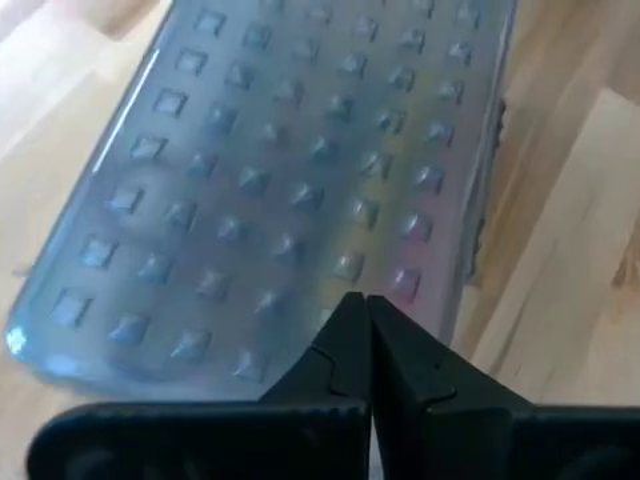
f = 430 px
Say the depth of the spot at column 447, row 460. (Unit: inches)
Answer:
Its depth is about 2.1 in.
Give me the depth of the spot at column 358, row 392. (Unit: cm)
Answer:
Roughly 6.1 cm.
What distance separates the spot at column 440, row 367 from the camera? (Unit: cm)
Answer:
I'd say 6.8 cm.
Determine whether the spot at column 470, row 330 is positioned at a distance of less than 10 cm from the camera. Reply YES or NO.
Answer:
NO
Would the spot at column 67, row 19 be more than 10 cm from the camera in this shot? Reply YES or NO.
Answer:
YES
